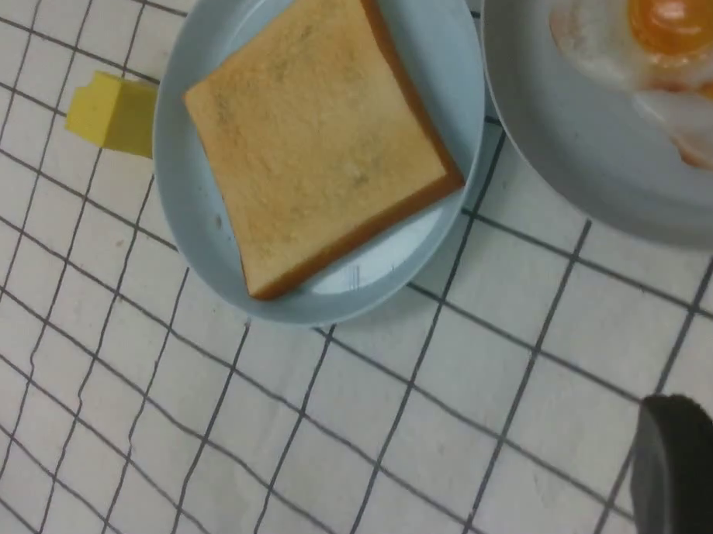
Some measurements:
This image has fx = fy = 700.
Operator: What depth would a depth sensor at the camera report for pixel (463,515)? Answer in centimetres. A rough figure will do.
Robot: approx. 30 cm
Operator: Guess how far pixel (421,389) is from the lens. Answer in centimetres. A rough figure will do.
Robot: approx. 31 cm
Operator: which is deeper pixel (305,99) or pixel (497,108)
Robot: pixel (305,99)
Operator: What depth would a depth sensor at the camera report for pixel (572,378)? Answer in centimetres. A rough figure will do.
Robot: approx. 28 cm
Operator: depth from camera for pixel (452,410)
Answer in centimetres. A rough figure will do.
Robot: approx. 30 cm
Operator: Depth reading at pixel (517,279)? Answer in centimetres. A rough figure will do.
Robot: approx. 29 cm
